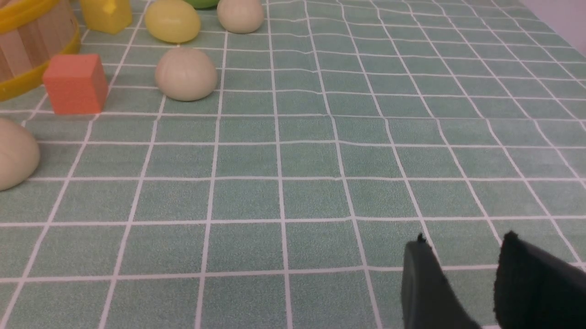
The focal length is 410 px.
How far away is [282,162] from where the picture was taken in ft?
1.04

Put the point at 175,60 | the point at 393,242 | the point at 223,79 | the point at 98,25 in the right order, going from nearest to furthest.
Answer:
the point at 393,242 < the point at 175,60 < the point at 223,79 < the point at 98,25

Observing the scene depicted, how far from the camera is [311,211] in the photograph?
0.28m

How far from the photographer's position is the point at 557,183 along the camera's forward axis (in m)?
0.33

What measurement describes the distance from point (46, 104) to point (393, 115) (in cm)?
29.5

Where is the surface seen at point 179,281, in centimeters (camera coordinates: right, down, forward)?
(-6.9, 6.2, 23.5)

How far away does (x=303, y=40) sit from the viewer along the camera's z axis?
478 millimetres

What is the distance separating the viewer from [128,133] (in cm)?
32.5

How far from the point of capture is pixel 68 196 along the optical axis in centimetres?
27.3

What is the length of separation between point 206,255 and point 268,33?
0.31 metres

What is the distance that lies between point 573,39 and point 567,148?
30.4 centimetres

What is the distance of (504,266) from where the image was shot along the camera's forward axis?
0.11 metres

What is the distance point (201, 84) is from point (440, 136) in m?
0.21

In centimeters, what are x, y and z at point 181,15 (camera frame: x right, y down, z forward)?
(-12.1, -15.8, 42.0)

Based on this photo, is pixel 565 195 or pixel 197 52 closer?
pixel 565 195

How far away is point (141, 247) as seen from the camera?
0.816 ft

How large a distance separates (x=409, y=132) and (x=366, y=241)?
135mm

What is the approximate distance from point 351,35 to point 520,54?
208 millimetres

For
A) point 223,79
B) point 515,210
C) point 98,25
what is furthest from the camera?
point 98,25

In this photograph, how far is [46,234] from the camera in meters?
0.25

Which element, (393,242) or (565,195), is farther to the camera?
(565,195)

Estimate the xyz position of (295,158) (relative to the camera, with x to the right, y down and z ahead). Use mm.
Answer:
(-5, -11, 322)

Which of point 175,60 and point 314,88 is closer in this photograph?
point 175,60
